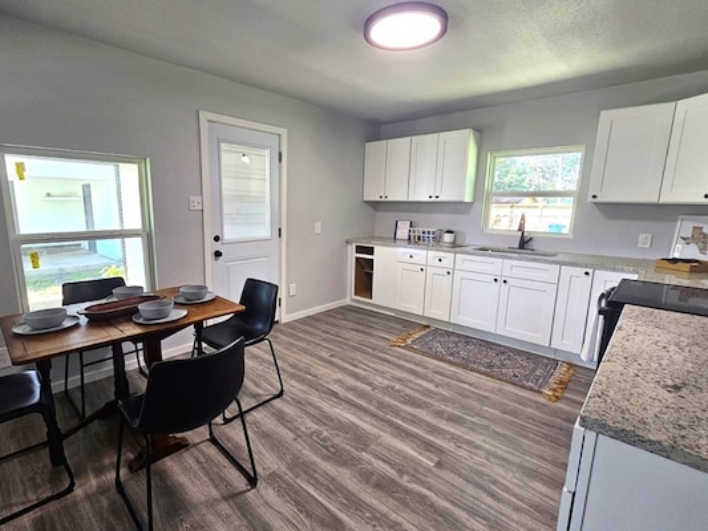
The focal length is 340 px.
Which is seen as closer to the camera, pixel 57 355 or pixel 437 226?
pixel 57 355

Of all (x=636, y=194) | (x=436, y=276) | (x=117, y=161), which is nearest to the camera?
(x=117, y=161)

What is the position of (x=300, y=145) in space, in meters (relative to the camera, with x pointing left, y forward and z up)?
(0.60, 3.68, 1.31)

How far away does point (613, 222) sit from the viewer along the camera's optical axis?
10.8ft

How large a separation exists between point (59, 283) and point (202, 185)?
4.23ft

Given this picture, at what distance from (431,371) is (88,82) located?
3.30 metres

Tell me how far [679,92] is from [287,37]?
307 centimetres

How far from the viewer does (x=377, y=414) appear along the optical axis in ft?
7.40

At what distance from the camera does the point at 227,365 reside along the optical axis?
1.42m

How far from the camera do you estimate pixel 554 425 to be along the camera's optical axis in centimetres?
226

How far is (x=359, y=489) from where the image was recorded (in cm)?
167

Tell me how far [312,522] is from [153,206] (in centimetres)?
241

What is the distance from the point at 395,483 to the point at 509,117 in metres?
3.57

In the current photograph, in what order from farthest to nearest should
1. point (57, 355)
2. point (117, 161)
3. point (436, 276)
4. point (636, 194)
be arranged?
point (436, 276)
point (636, 194)
point (117, 161)
point (57, 355)

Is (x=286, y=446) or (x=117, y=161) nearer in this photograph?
(x=286, y=446)

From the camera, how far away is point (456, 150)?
3778 mm

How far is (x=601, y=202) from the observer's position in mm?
3131

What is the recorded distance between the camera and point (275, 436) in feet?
6.52

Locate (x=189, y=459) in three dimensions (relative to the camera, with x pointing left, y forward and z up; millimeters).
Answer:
(892, 1779, -1043)

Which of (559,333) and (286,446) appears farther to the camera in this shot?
(559,333)

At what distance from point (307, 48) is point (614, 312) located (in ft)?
8.03

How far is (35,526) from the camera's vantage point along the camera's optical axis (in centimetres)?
134

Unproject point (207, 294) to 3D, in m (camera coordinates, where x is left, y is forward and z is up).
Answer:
(0.94, 2.12, -0.18)
